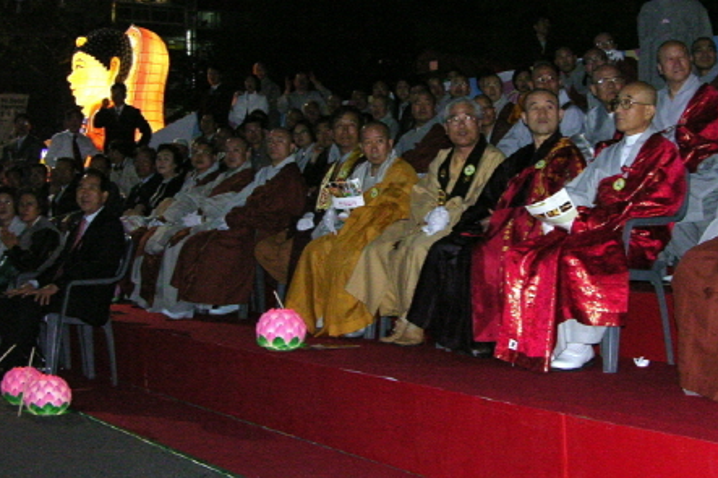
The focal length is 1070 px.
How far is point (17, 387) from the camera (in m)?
6.270
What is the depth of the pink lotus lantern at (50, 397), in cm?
598.4
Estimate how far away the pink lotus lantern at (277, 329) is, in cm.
580.9
